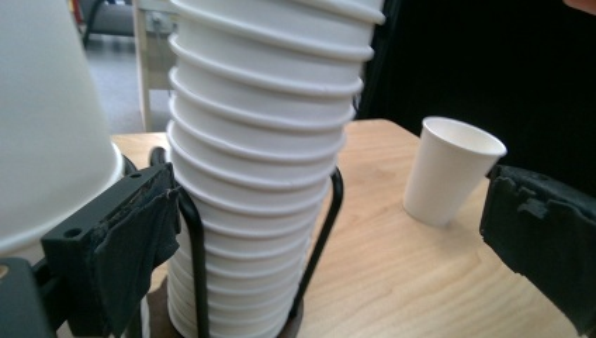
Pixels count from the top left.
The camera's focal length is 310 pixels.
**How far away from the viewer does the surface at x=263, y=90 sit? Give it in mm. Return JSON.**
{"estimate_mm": 108}

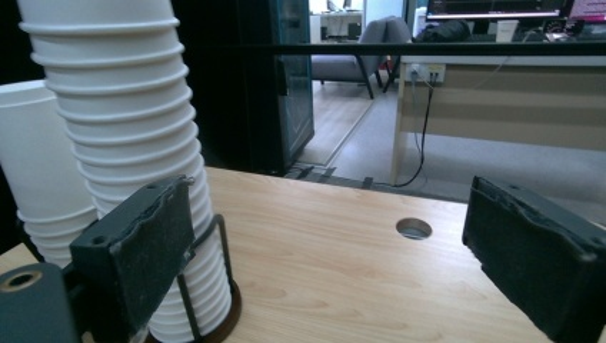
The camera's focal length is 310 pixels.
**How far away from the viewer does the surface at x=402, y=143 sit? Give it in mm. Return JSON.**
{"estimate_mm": 1704}

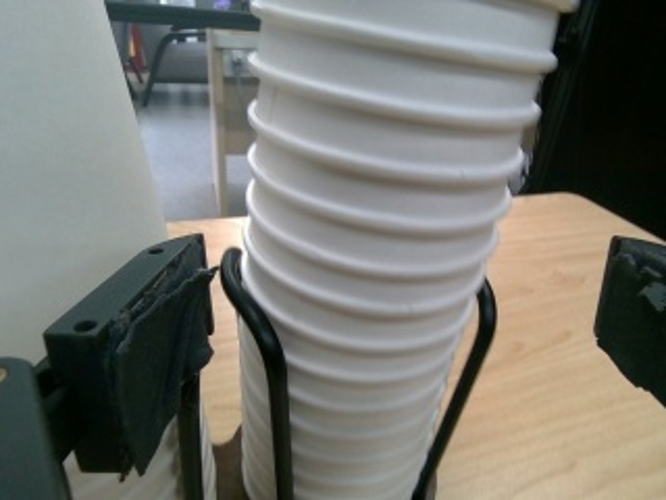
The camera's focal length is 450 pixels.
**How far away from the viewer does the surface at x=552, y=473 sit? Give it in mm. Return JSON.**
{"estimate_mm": 244}

